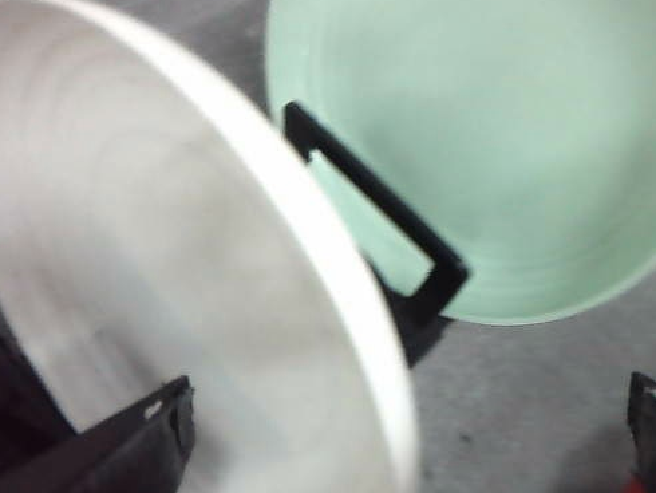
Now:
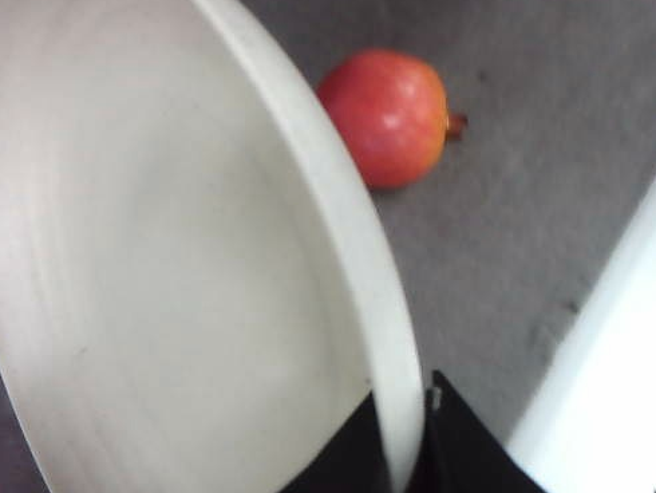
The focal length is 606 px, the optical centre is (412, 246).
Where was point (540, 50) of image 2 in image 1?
out of view
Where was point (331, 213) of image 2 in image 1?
moved
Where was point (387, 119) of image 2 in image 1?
out of view
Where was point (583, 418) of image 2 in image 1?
out of view
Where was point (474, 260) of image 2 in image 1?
out of view
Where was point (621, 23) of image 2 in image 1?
out of view
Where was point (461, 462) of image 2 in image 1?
on the gripper
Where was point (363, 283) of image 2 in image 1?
moved
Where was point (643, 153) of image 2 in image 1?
out of view
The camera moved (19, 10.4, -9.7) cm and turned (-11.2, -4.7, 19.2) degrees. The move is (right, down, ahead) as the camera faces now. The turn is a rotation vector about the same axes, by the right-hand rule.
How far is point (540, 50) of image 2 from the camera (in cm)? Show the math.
In image 1: out of view, so can't triangulate
Depth by eye ≈ 40.6 cm
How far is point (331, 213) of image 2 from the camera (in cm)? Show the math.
In image 1: it moved, so can't triangulate
Depth by eye ≈ 8.6 cm
